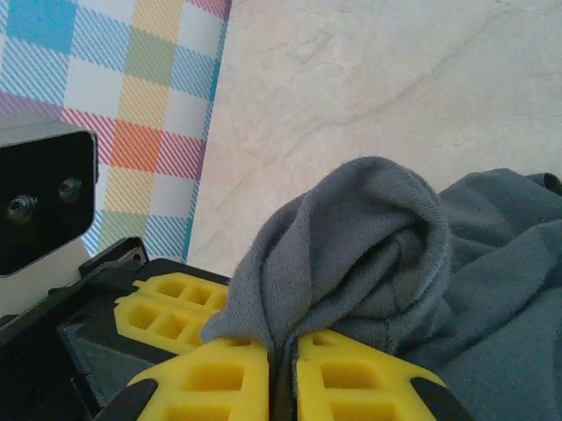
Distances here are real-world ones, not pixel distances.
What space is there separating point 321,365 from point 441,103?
0.293m

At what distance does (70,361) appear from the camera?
0.387ft

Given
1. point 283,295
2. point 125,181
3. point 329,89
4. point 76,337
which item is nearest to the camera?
point 283,295

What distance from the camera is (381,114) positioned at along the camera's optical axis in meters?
0.349

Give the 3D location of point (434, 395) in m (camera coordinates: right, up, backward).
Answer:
(0.027, -0.031, -0.058)

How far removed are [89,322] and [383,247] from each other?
9.8cm

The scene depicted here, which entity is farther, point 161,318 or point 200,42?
point 200,42

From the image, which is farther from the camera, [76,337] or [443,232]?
[76,337]

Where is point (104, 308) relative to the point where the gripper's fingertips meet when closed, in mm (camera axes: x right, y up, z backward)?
(-63, 0, -30)

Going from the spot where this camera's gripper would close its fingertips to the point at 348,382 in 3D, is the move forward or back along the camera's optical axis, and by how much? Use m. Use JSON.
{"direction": "back", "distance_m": 0.021}

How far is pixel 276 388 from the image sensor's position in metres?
0.076

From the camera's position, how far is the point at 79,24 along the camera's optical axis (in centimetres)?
58.3

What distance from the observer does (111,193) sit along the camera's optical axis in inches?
25.73

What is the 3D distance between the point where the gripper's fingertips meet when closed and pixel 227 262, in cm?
48.7

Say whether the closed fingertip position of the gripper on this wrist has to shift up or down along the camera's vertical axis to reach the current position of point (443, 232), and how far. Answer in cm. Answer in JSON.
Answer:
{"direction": "up", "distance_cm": 3.0}

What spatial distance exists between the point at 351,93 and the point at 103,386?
0.361 m

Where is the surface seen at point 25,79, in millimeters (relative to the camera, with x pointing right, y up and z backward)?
(-406, 214, -553)

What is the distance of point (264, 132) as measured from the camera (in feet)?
1.709

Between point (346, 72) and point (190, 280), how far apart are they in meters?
0.339

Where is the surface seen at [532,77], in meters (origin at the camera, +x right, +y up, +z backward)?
(0.183, 0.096, -0.245)

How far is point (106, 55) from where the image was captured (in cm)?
61.3

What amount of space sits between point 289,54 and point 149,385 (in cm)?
50.0

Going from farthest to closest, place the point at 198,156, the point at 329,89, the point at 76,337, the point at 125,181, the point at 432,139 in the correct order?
the point at 198,156 → the point at 125,181 → the point at 329,89 → the point at 432,139 → the point at 76,337

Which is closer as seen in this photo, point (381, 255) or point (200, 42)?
point (381, 255)

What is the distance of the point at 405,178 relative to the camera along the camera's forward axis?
8.5 centimetres

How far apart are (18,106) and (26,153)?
0.590m

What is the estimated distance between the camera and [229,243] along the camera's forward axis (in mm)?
571
